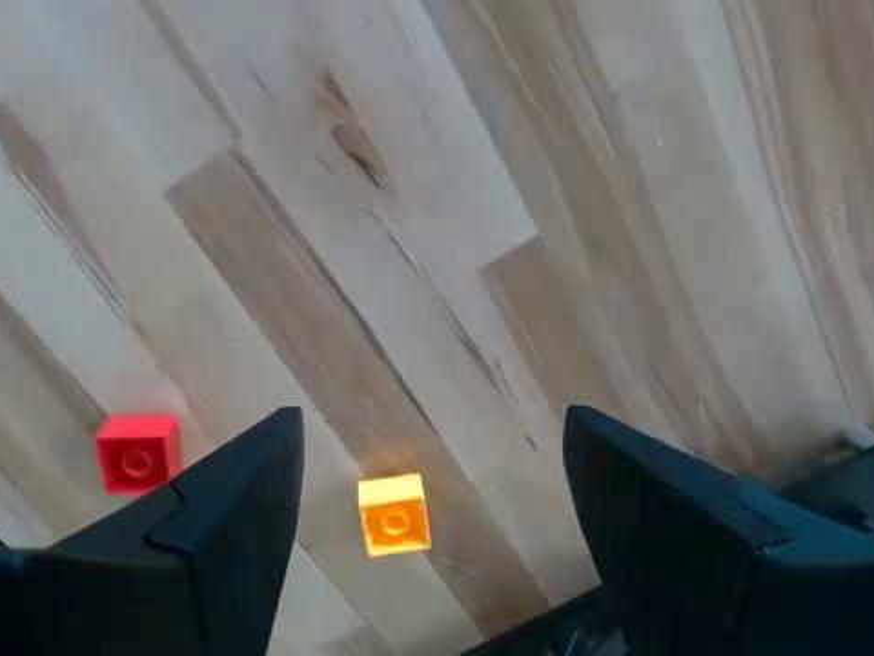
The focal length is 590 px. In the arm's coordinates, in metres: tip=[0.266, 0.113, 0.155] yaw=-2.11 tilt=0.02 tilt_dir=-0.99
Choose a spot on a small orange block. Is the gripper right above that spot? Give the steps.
Small orange block: pixel (396, 514)
Going straight down, the gripper lands at: (407, 245)
Offset right in the image ≈ -0.003 m
Offset up in the image ≈ -0.127 m
Image right, in the arm's axes = (cos(yaw), sin(yaw)) = (cos(-2.11), sin(-2.11)) = (-0.513, -0.858)
Image up, in the arm's axes = (-sin(yaw), cos(yaw)) = (0.858, -0.513)
Move = offset right · image right + offset up · image up = -0.003 · (-0.513, -0.858) + (-0.127) · (0.858, -0.513) = (-0.107, 0.068) m
Target = tip + move = (0.266, 0.113) + (-0.107, 0.068) = (0.159, 0.181) m
Distance to move = √((-0.107)² + 0.068²) = 0.127 m
Lined up (within 0.02 m)? 0.127 ≥ 0.02, so no
